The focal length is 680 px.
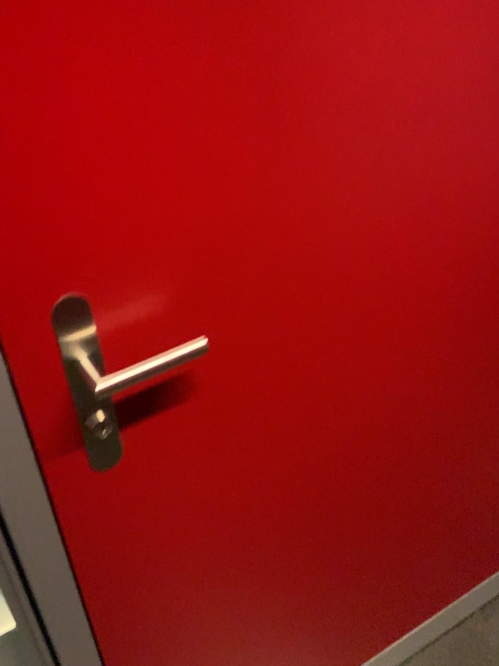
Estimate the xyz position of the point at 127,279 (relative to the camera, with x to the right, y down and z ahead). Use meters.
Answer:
(-0.13, -0.05, 0.70)

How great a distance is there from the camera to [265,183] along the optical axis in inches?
29.1

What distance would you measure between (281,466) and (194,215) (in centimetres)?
43

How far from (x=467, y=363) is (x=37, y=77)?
825 mm

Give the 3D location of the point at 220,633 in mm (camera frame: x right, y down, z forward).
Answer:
(-47, 484, 1094)

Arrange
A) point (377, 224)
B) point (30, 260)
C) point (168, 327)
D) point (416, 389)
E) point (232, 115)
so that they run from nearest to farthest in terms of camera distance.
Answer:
point (30, 260)
point (232, 115)
point (168, 327)
point (377, 224)
point (416, 389)

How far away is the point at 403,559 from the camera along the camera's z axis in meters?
1.33

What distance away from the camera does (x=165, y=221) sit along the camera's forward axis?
0.69 m

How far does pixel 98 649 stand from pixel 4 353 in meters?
0.52

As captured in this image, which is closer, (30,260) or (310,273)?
(30,260)

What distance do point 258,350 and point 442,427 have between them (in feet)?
1.58

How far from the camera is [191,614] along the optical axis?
103 cm

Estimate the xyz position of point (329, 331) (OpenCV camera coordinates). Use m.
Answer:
(0.11, 0.00, 0.90)

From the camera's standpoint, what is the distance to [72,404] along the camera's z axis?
0.73m

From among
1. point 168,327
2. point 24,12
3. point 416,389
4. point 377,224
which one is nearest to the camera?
point 24,12

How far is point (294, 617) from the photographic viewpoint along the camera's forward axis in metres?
1.20

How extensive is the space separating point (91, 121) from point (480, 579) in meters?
1.43

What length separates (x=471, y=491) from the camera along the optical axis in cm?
136

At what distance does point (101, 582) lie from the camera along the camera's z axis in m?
0.89

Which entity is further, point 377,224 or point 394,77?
point 377,224

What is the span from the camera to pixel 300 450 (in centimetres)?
99

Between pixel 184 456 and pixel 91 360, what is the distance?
0.21 meters

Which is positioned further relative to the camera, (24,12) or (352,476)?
(352,476)
